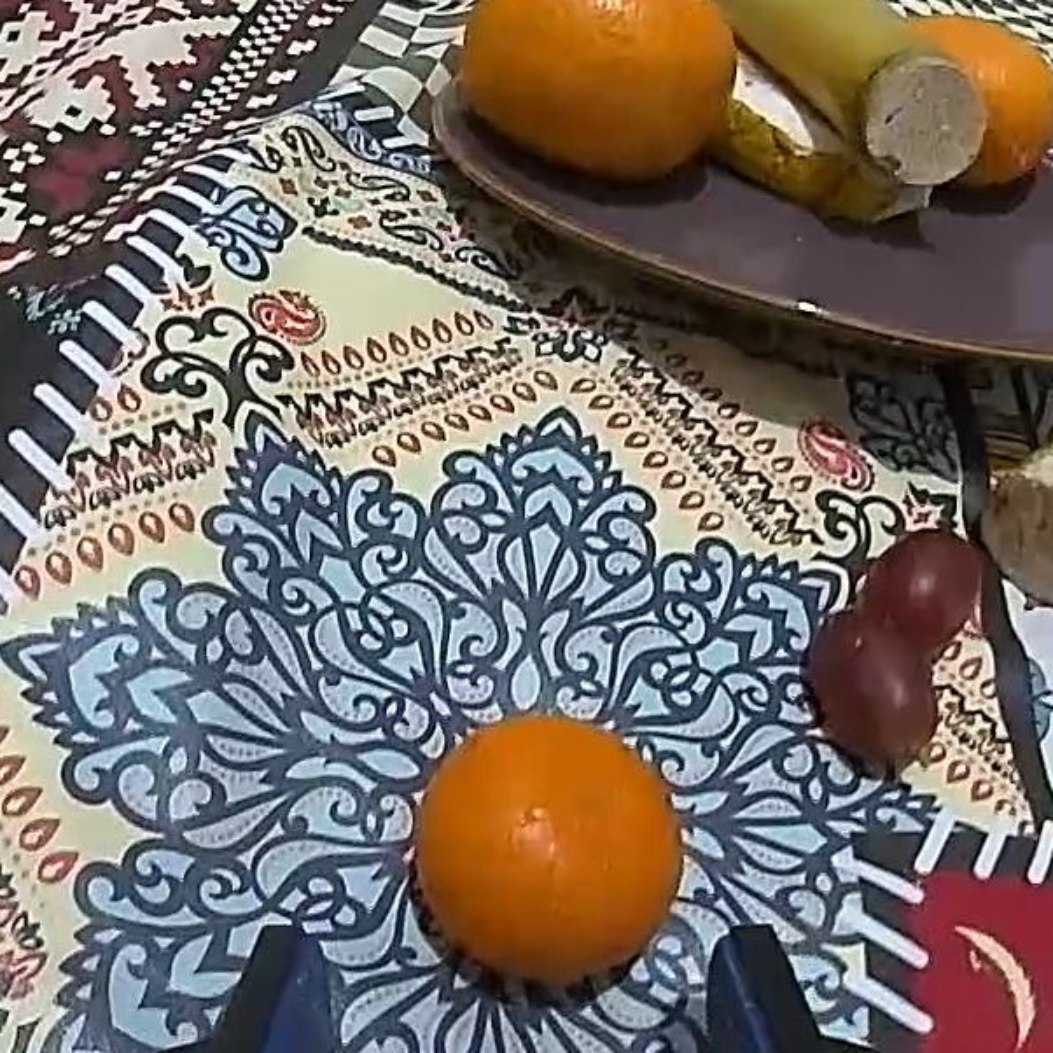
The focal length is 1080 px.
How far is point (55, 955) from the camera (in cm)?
12.1
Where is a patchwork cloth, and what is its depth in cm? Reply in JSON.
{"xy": [49, 459], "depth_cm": 15.0}
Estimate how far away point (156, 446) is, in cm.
15.8
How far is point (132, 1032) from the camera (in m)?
0.119
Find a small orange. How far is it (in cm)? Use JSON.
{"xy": [544, 829], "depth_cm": 12.2}
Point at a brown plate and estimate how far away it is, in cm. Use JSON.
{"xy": [1031, 270], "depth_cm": 24.5}
